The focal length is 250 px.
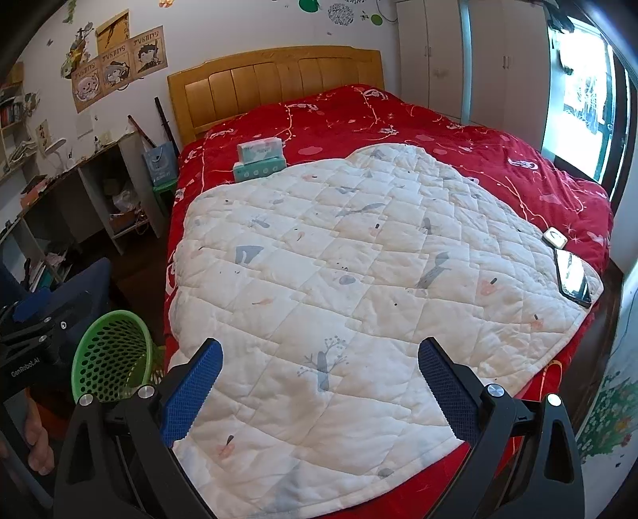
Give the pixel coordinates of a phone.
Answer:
(573, 277)

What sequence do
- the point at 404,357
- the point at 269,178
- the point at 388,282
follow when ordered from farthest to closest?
the point at 269,178 > the point at 388,282 > the point at 404,357

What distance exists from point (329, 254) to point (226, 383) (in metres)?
0.236

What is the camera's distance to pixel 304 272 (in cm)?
34.4

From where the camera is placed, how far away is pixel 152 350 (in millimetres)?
363

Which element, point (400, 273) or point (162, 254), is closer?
point (400, 273)

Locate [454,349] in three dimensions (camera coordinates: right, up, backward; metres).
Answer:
(0.151, -0.085, -0.233)

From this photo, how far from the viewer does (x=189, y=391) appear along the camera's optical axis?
0.244 feet

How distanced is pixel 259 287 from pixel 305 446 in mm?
204

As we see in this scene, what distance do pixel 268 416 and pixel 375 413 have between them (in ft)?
0.337

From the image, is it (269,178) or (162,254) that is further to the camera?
(162,254)

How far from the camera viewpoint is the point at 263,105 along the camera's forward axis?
1.425m

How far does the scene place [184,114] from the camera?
130.0 cm

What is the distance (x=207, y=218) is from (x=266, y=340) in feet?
1.151

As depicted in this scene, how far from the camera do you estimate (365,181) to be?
56.5 centimetres

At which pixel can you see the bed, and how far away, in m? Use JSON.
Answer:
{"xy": [459, 131], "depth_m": 1.039}

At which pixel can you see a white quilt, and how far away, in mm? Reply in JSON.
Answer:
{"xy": [338, 279], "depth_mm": 333}

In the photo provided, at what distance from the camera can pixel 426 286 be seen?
29.5 cm

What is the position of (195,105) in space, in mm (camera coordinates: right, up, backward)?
(-880, 1183, -1293)

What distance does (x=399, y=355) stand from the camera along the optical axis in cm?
24.0
